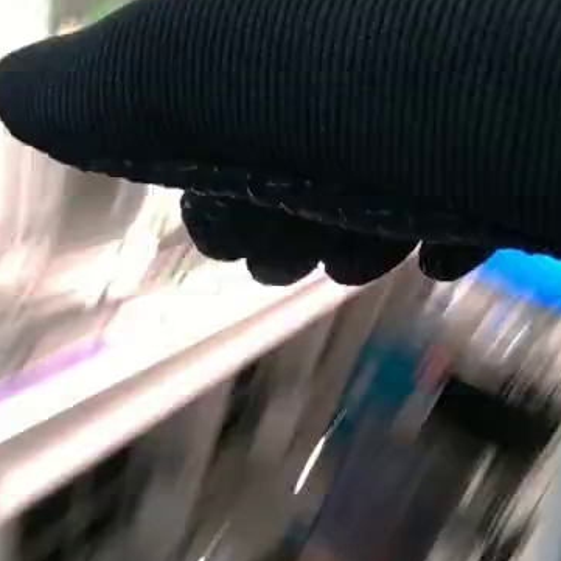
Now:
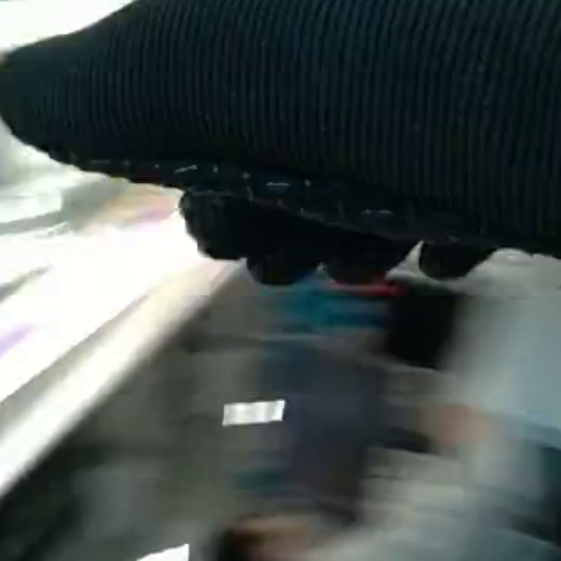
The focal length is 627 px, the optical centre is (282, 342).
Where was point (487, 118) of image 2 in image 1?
on the gripper
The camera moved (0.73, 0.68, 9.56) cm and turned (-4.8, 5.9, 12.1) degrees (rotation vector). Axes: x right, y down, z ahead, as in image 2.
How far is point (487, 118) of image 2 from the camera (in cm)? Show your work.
In image 1: it moves with the camera, so can't triangulate
Estimated depth ≈ 5.5 cm
